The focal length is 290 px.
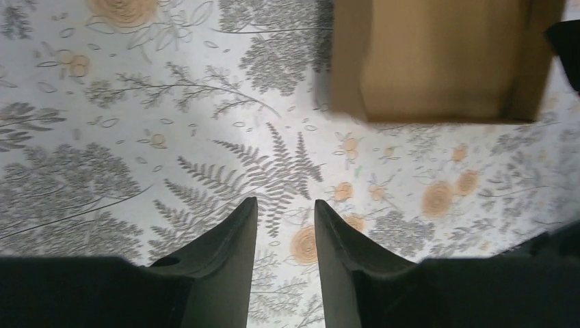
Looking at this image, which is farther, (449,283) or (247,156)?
(247,156)

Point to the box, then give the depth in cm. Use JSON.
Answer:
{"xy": [438, 57], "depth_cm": 26.8}

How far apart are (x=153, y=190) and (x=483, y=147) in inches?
12.98

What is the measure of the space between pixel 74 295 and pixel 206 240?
6.1cm

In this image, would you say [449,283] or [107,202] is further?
[107,202]

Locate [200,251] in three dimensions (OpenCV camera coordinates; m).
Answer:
(-0.025, 0.023, 0.081)

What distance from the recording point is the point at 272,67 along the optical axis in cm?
22.4

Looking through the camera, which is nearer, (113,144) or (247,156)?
(113,144)

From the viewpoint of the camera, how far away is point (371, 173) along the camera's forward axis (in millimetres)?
277

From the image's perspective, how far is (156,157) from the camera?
21.2 centimetres

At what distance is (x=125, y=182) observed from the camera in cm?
20.9

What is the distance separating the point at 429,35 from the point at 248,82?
0.555 ft

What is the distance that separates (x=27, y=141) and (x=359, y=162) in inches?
9.66

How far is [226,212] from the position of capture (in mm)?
239

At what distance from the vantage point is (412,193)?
0.984 feet

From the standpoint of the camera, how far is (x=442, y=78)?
27.5 cm

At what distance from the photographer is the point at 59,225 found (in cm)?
20.2

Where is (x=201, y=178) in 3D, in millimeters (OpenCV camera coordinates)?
(-70, 8, 226)
